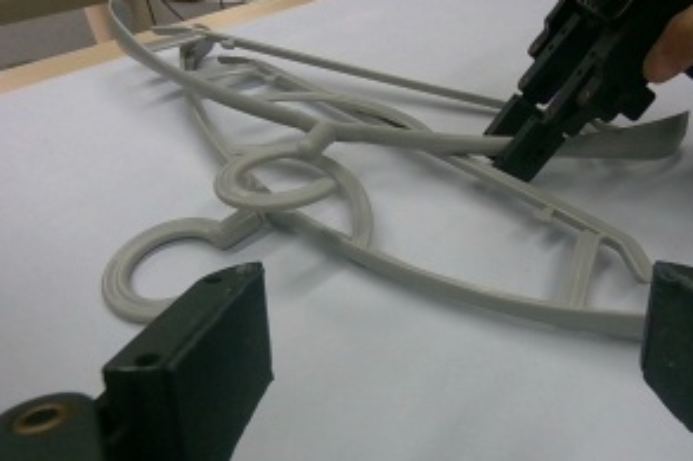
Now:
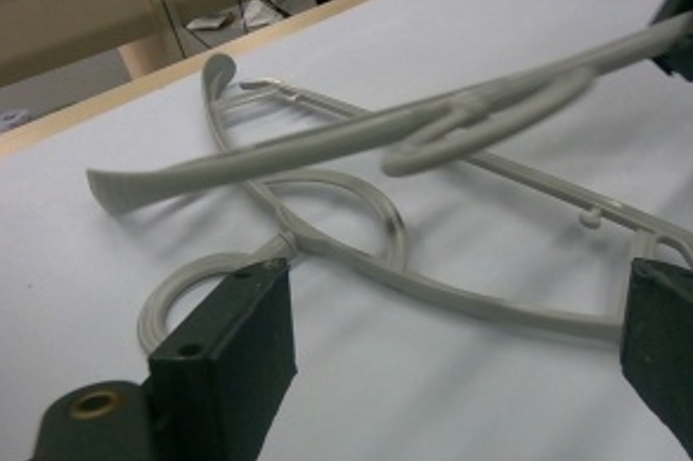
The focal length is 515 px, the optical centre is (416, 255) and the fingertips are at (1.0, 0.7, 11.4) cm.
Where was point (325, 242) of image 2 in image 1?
[294, 216]
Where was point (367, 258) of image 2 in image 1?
[336, 235]
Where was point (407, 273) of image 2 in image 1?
[375, 252]
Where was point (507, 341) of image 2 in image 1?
[472, 323]
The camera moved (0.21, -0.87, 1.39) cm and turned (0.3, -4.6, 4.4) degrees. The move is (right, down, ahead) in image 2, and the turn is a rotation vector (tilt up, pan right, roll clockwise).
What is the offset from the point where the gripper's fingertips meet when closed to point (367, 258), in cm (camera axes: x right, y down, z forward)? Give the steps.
Match in image 1: (336, 235)
Lens distortion: small, but there's too little parallax to triangulate reliably
Depth by eye ≈ 24.7 cm
Right of the camera = (x - centre x) · depth / focal length = (367 - 416) · 24.7 / 515 = -2.4 cm
Down from the camera = (y - centre y) · depth / focal length = (258 - 255) · 24.7 / 515 = 0.1 cm
Offset = (right, down, depth) - fingertips = (-2.4, 0.1, 24.7) - (1.0, 0.7, 11.4) = (-3.4, -0.6, 13.3) cm
Would closing now pinch that exact spot? no
